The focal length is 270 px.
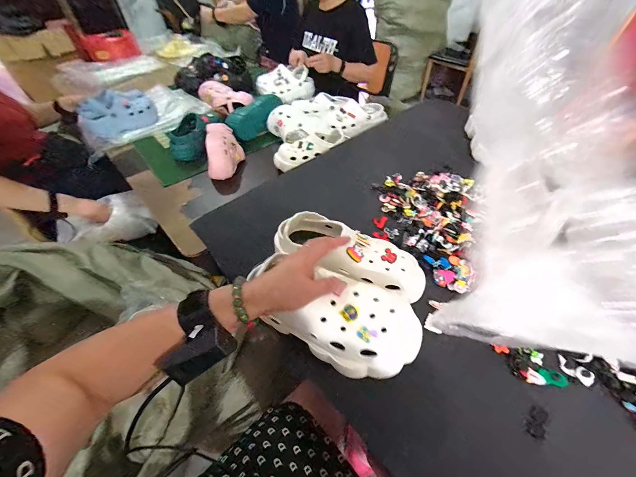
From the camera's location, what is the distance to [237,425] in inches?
23.38

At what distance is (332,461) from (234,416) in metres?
0.233

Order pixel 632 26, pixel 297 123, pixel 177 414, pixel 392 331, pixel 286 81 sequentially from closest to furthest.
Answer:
pixel 392 331 → pixel 177 414 → pixel 632 26 → pixel 297 123 → pixel 286 81

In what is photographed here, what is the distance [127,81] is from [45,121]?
1.522 ft

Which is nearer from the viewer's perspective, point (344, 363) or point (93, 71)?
point (344, 363)

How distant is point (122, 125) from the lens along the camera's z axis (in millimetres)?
1019

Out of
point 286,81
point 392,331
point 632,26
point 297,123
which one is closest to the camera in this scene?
point 392,331

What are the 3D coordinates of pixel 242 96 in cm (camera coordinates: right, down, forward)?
(-31.4, -59.4, 113.3)

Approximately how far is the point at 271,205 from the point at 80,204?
0.681 metres

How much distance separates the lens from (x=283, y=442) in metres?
0.490

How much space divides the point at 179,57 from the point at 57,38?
2.720 feet

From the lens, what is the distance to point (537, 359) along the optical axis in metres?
0.408

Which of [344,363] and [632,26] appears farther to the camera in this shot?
[632,26]

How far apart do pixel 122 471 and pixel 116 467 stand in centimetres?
1.3

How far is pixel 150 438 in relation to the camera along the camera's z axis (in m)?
0.499

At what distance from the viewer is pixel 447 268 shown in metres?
0.508

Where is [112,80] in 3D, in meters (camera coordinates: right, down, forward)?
(-1.000, -0.769, 1.320)

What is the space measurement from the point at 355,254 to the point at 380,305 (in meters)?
0.098

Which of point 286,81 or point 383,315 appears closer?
point 383,315

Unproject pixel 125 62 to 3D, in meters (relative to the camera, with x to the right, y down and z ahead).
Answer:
(-0.957, -0.876, 1.346)

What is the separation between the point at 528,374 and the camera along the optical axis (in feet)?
1.272

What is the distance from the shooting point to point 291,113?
3.186 ft

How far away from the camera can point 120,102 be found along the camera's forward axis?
3.165 ft
